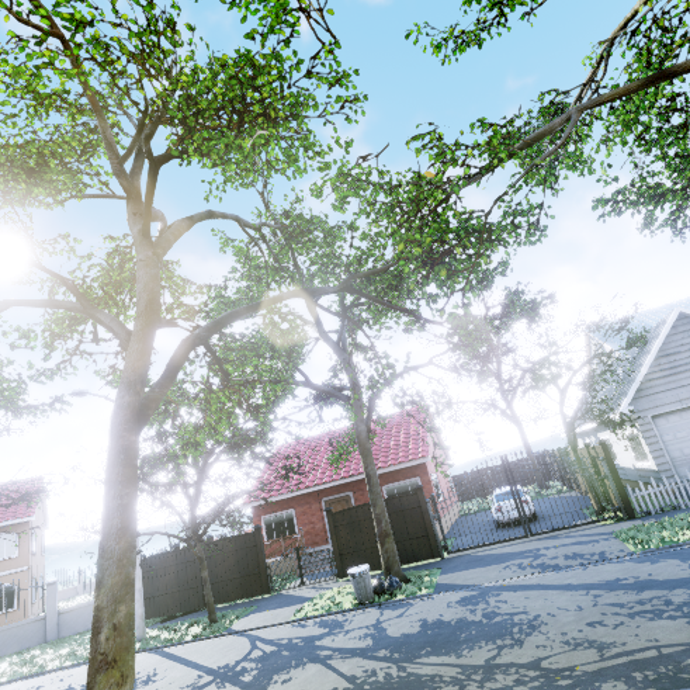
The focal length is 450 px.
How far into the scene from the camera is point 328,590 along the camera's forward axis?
16264mm

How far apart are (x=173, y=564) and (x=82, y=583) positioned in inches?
1261

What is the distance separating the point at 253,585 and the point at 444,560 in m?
7.81

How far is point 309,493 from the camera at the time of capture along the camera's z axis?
2441 cm

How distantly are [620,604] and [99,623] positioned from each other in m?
8.71

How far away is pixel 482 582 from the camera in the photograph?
12.4 m

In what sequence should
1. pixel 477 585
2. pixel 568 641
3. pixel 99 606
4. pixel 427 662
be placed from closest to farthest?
1. pixel 99 606
2. pixel 568 641
3. pixel 427 662
4. pixel 477 585

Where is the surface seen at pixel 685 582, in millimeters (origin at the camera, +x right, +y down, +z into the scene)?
(6535, 4532, 8518)

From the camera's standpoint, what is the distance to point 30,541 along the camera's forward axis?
3089 centimetres

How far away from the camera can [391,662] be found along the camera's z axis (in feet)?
27.8

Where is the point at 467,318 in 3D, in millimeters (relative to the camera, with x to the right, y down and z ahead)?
(3049, -692, 11025)

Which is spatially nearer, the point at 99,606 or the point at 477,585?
the point at 99,606

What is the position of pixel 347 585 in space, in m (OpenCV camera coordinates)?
(0.13, 8.30, 15.91)

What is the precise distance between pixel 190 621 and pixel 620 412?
17438 mm

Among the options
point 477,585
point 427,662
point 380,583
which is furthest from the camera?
point 380,583

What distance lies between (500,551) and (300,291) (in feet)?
38.4

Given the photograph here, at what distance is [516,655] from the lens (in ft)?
24.2

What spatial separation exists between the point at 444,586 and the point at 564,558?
3.43 meters

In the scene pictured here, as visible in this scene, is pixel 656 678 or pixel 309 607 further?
pixel 309 607

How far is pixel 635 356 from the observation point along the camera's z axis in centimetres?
2022

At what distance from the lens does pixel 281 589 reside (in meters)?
18.9

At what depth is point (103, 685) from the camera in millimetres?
6151

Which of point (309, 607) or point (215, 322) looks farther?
point (309, 607)
